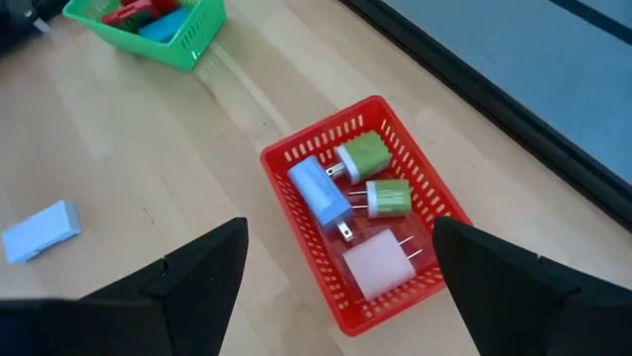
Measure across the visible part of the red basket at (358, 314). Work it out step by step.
Physical size ~ 15.3 cm
Edges: (327, 118), (418, 302)
Apparent size = sqrt((418 - 327)**2 + (302 - 118)**2) = 205 px
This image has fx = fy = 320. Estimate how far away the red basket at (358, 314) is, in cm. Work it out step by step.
Depth = focal length * physical size / apparent size = 320 * 15.3 / 205 = 23.9 cm
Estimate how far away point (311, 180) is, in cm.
25.8
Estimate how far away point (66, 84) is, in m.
0.391
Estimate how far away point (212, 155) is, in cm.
33.1
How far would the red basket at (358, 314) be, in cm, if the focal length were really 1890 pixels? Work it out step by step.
Depth = focal length * physical size / apparent size = 1890 * 15.3 / 205 = 141.1 cm
